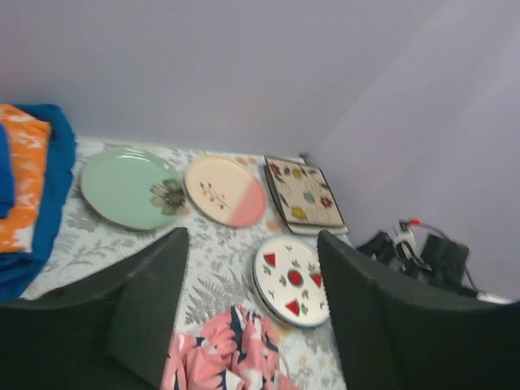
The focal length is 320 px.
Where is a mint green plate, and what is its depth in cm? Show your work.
Location: (128, 184)
Edge pixels: (86, 164), (177, 210)
Size in pixels = √((177 − 86)² + (210 − 164)²) = 102 px
True size ≈ 18.8 cm
Depth = focal length × true size / size in pixels = 320 × 18.8 / 102 = 59.0 cm
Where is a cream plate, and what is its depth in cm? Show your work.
Location: (286, 266)
Edge pixels: (279, 235), (297, 325)
Size in pixels = √((297 − 279)² + (325 − 235)²) = 92 px
True size ≈ 20.0 cm
Depth = focal length × true size / size in pixels = 320 × 20.0 / 92 = 69.6 cm
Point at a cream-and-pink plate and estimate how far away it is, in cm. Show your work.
Location: (223, 187)
Edge pixels: (187, 169), (263, 212)
Size in pixels = √((263 − 187)² + (212 − 169)²) = 87 px
True size ≈ 20.6 cm
Depth = focal length × true size / size in pixels = 320 × 20.6 / 87 = 75.8 cm
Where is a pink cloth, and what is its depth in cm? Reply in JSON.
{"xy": [233, 353], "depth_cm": 49.8}
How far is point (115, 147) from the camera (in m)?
0.651
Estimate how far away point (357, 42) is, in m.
0.748
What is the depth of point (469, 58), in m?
0.697
